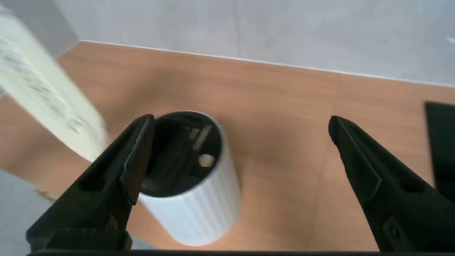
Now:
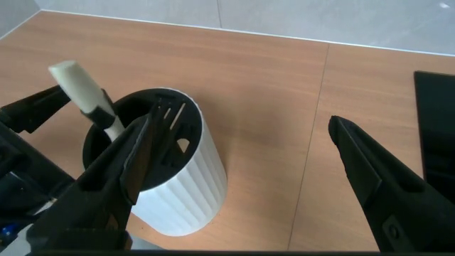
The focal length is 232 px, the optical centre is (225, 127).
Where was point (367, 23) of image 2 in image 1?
[377, 56]
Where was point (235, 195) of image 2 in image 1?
[250, 213]
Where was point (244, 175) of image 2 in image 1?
[259, 194]
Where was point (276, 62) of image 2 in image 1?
[290, 90]
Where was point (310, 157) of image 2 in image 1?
[323, 180]
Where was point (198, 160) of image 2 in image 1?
[220, 174]
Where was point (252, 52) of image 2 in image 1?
[268, 81]
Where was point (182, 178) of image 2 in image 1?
[206, 190]
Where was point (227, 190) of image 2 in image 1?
[242, 208]
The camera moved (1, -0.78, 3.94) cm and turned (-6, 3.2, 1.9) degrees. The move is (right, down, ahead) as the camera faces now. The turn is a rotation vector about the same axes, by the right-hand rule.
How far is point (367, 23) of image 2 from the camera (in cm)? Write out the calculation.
In image 1: (377, 56)
Lens distortion: small
Without the rotation = (377, 56) rotated by (6, -3.2, -1.9) degrees = (362, 27)
Disparity in x = 362 - 367 = -5 px, too small to triangulate
Depth: about 53.7 cm
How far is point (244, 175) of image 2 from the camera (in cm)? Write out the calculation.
In image 1: (259, 194)
Lens distortion: small
Without the rotation = (259, 194) rotated by (6, -3.2, -1.9) degrees = (247, 167)
Disparity in y = 167 - 175 = -8 px, too small to triangulate
Depth: about 45.3 cm
